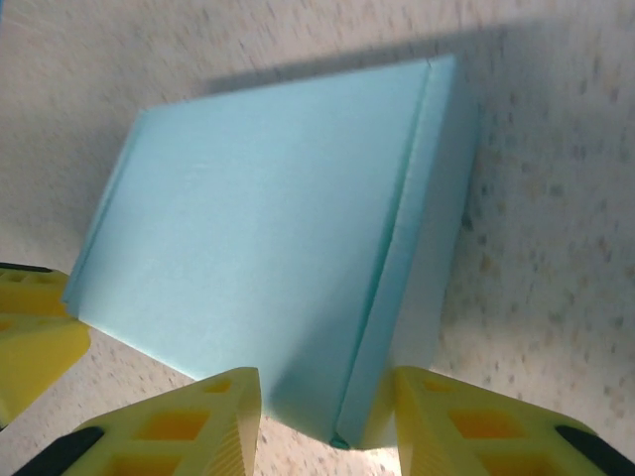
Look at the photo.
depth of the spot at (207, 112) = 6.2 in
the spot at (123, 310) distance to camera = 5.7 in
lens-to-spot at (581, 136) distance = 4.6 in
which nearer the spot at (247, 197) vs the spot at (57, 195) = the spot at (247, 197)
